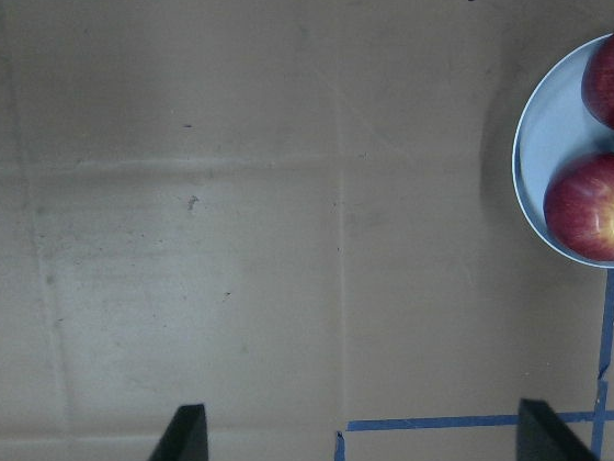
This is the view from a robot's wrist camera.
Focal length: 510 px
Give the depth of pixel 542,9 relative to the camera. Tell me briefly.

The z-distance from the camera to pixel 542,9 is 388 mm.

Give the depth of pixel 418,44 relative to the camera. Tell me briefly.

The z-distance from the camera to pixel 418,44 is 395 mm.

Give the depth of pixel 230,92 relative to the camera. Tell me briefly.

The z-distance from the camera to pixel 230,92 is 403 mm.

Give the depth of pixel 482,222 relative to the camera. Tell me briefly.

The z-distance from the camera to pixel 482,222 is 423 mm.

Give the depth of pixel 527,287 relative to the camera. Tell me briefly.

The z-distance from the camera to pixel 527,287 is 434 mm.

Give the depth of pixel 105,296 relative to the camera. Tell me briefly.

The z-distance from the camera to pixel 105,296 is 437 mm.

